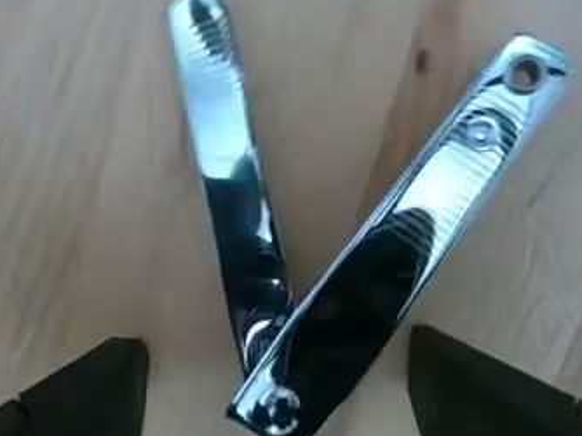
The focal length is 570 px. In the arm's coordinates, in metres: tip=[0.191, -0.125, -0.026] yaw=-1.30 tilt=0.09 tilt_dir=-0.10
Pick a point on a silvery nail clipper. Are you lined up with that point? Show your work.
Silvery nail clipper: pixel (356, 260)
Where the gripper would land: (272, 346)
Offset right in the picture ≈ 0.012 m
Offset up in the picture ≈ 0.021 m
Picture right, in the arm's axes = (cos(yaw), sin(yaw)) = (cos(-1.30), sin(-1.30)) = (0.267, -0.964)
Picture up, in the arm's axes = (-sin(yaw), cos(yaw)) = (0.964, 0.267)
Move = offset right * picture right + offset up * picture up = 0.012 * (0.267, -0.964) + 0.021 * (0.964, 0.267) = (0.023, -0.006) m
Goal = tip + move = (0.191, -0.125) + (0.023, -0.006) = (0.214, -0.131) m
Length of the move = sqrt(0.023^2 + (-0.006)^2) = 0.024 m
Lined up (within 0.02 m)? 0.024 >= 0.02, so no
